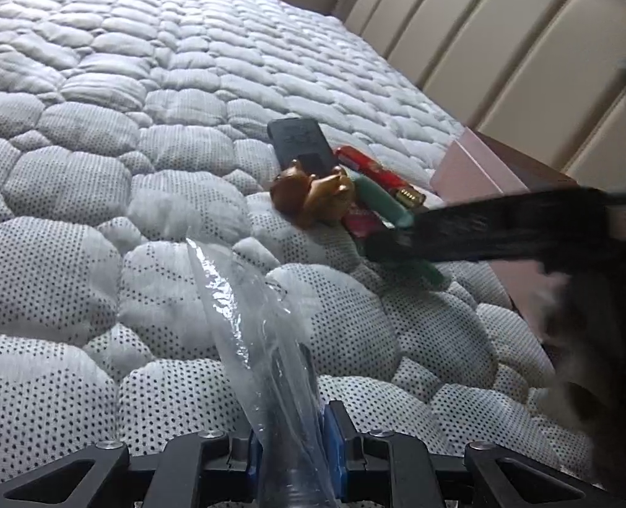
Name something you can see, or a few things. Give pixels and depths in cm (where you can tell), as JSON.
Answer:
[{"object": "clear crinkled plastic bag", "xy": [253, 327]}, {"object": "figurine", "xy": [312, 195], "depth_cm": 27.3}]

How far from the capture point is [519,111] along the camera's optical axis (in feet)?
2.001

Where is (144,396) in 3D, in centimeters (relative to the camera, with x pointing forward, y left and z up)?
(15.1, 6.0, -5.0)

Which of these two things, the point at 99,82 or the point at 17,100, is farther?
the point at 99,82

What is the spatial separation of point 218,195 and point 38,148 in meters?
0.116

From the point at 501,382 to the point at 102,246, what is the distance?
22.8cm

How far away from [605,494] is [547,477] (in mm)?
14

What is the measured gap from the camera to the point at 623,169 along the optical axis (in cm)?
44.6

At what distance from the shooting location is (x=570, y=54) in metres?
0.534

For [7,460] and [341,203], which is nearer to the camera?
[7,460]

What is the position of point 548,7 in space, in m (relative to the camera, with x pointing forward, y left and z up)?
(0.581, -0.368, 0.394)

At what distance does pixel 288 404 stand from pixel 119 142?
0.724 ft

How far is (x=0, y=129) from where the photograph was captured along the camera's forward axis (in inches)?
9.20

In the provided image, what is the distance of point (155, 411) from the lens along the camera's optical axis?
0.484 ft

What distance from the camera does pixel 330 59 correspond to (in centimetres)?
73.0

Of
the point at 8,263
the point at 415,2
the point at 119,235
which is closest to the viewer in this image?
the point at 8,263

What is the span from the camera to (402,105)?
66.1 cm

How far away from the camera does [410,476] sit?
7.9 centimetres
